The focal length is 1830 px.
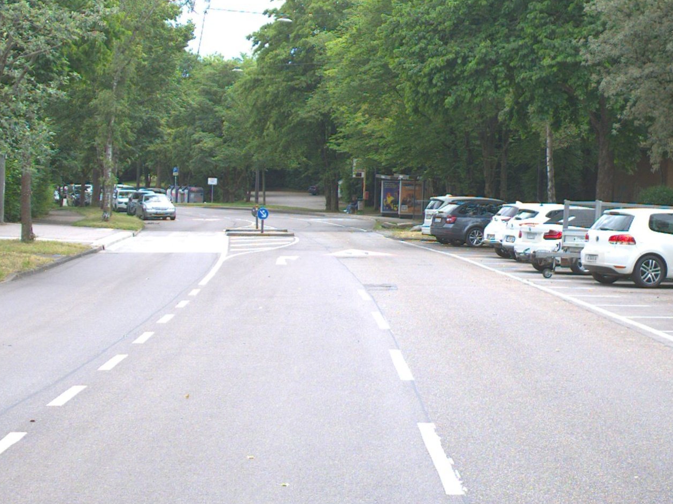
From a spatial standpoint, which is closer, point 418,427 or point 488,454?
point 488,454

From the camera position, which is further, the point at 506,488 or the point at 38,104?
the point at 38,104

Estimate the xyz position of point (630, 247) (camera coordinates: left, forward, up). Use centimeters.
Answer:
(-541, 3360, 8)

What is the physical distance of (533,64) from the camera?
2091 inches

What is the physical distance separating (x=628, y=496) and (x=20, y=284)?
22006 mm

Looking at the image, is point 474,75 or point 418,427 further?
point 474,75

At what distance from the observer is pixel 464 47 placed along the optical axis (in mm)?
54169

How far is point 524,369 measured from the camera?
1681 centimetres

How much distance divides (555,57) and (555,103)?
1339 millimetres

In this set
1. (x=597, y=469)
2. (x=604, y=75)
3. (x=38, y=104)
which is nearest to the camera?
(x=597, y=469)

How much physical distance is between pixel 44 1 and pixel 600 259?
11275 millimetres

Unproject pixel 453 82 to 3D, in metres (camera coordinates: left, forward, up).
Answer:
(-3.47, 54.24, 5.01)

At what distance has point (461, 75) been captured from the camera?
54.1m

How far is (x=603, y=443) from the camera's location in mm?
11667

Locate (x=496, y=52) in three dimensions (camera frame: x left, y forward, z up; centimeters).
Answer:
(-467, 5329, 580)

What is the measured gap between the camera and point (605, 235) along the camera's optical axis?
34501 millimetres

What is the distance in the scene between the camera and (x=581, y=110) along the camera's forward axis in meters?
62.8

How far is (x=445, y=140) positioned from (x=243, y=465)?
66.4 m

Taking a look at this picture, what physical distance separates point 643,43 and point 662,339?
76.3ft

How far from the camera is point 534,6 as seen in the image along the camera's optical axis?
54016mm

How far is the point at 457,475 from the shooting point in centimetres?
1033

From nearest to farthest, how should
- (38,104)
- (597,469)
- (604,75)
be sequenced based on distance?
(597,469) → (38,104) → (604,75)

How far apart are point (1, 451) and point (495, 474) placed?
3.05 meters
